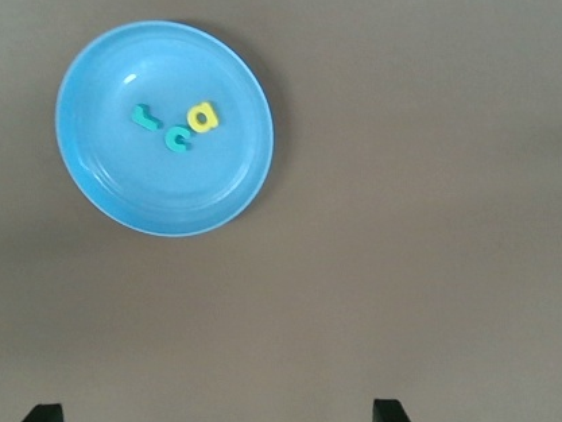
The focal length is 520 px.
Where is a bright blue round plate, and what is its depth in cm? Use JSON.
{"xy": [165, 132], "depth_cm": 48.9}
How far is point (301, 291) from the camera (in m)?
0.55
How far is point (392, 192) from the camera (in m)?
0.50
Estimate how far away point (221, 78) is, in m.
0.47
